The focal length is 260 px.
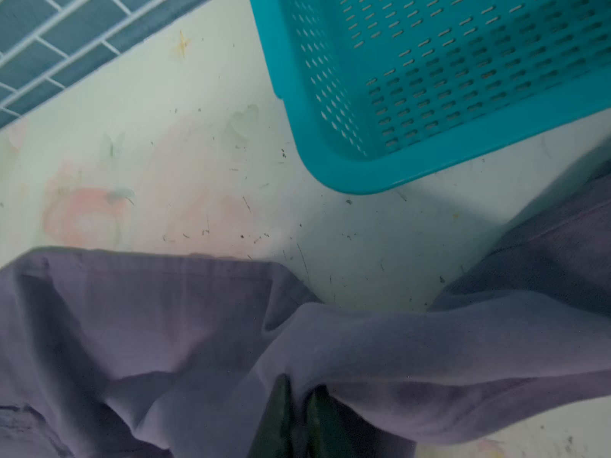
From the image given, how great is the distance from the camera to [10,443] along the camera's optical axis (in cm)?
29.5

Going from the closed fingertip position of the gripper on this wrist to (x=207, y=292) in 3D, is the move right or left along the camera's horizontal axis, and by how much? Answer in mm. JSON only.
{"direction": "left", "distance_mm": 95}

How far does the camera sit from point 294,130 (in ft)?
0.429

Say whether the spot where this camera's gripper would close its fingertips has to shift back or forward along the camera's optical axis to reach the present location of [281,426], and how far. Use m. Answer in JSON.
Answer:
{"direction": "back", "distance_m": 0.027}

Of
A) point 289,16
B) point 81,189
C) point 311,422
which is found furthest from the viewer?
point 81,189

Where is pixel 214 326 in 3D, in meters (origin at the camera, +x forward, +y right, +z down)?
(0.247, -0.090, 0.090)

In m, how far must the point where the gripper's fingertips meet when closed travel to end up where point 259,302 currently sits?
0.148

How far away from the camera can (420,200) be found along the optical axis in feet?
0.684

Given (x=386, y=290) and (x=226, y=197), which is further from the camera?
(x=226, y=197)

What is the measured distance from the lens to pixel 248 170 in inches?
10.20

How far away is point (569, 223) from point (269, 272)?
8.42 inches

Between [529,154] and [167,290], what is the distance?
1.091ft

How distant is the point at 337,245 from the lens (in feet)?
0.734

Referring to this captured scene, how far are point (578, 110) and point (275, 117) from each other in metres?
0.213

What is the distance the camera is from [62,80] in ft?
1.206

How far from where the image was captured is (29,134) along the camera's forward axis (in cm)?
39.1

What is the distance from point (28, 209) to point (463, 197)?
0.565 meters

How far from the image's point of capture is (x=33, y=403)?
0.290 meters

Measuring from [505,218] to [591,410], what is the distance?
0.395ft

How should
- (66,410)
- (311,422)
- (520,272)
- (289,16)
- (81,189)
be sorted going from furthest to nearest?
(81,189) > (66,410) > (520,272) > (289,16) > (311,422)

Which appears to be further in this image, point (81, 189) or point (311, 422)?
point (81, 189)

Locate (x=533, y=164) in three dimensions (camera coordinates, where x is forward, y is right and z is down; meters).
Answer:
(0.190, 0.159, -0.042)

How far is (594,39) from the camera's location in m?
0.187

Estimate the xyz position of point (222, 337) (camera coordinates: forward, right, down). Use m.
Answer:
(0.243, -0.080, 0.098)

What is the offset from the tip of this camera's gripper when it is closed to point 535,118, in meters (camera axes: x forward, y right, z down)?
(0.007, 0.090, -0.091)

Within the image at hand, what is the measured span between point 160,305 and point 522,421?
31.5 centimetres

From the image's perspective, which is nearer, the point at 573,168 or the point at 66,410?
the point at 573,168
